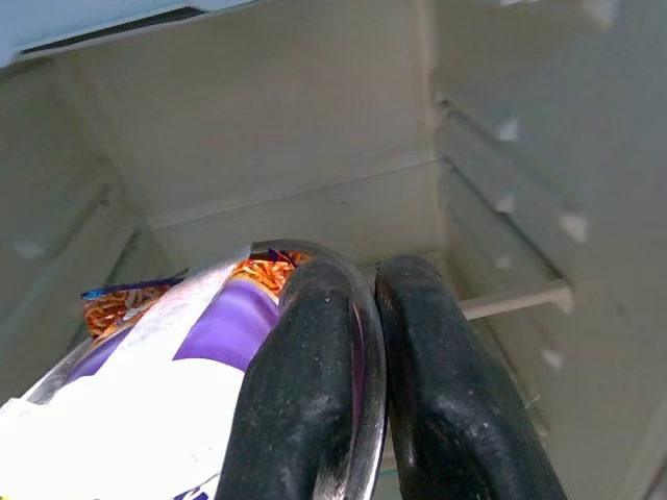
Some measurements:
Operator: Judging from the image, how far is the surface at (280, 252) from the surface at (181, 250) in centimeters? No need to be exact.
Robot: Approximately 38 centimetres.
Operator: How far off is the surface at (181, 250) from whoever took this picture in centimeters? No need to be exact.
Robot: Approximately 49 centimetres.
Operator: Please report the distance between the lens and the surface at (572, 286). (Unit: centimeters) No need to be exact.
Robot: Approximately 27 centimetres.
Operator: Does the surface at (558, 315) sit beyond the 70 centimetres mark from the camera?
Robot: No.
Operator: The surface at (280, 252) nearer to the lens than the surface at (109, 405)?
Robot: No.
